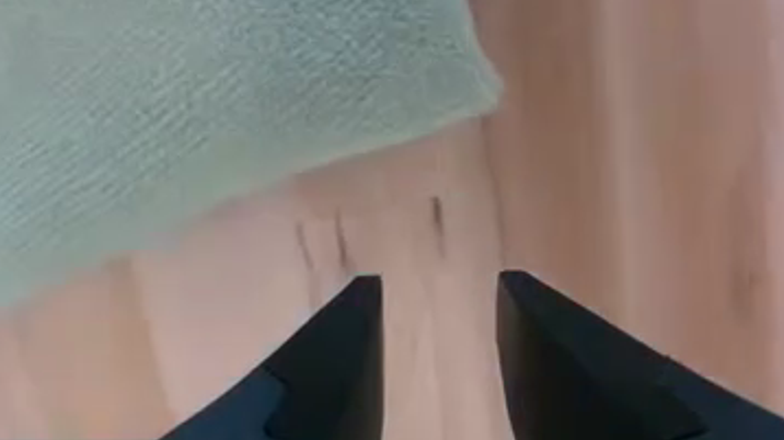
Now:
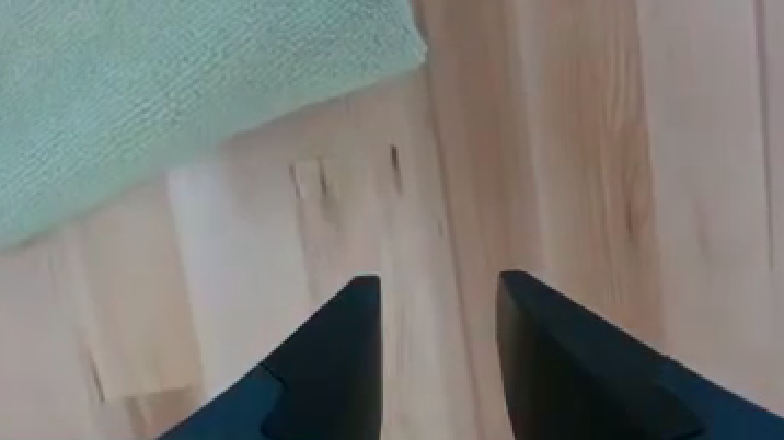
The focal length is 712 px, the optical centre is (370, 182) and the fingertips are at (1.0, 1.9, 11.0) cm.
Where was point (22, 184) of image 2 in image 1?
out of view
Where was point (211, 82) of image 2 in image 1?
[186, 144]
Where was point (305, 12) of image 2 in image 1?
[326, 36]
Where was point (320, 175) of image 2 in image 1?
[338, 241]
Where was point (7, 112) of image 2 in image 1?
out of view
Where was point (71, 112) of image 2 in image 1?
out of view
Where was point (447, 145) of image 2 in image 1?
[509, 197]
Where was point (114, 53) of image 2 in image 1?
[39, 100]
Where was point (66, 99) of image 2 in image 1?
out of view
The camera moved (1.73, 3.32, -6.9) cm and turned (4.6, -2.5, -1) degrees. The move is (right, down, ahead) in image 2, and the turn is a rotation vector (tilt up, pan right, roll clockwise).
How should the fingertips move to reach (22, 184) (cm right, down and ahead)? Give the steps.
Same point in image 1: out of view, so can't triangulate
Depth ≈ 23.7 cm
Right of the camera = (x - centre x) × depth / focal length = (22 - 370) × 23.7 / 712 = -11.6 cm
Down from the camera = (y - centre y) × depth / focal length = (184 - 182) × 23.7 / 712 = 0.1 cm
Offset = (right, down, depth) - fingertips = (-11.6, 0.1, 23.7) - (1.0, 1.9, 11.0) = (-12.6, -1.8, 12.7) cm
Would the fingertips close on that exact spot? no
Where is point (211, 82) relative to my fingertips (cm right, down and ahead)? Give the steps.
Same point in image 1: (186, 144)
Lens distortion: small
With the camera's turn undone = (186, 144) rotated by (-4.6, 2.5, 1) degrees = (219, 198)
Disparity in y = 198 - 82 = 116 px
Pixels from centre = 198 - 182 = 16 px
Depth = (focal length × move down - pixels from centre × move ahead) / disparity = (712 × 3.32 - 16 × (-6.9)) / 116 = (2363.84 - (-110.4)) / 116 = 2474.24 / 116 = 21.3 cm
Right of the camera = (x - centre x) × depth / focal length = (211 - 370) × 21.3 / 712 = -4.8 cm
Down from the camera = (y - centre y) × depth / focal length = (82 - 182) × 21.3 / 712 = -3.0 cm
Offset = (right, down, depth) - fingertips = (-4.8, -3.0, 21.3) - (1.0, 1.9, 11.0) = (-5.8, -4.9, 10.3) cm
Would the fingertips close on that exact spot? no
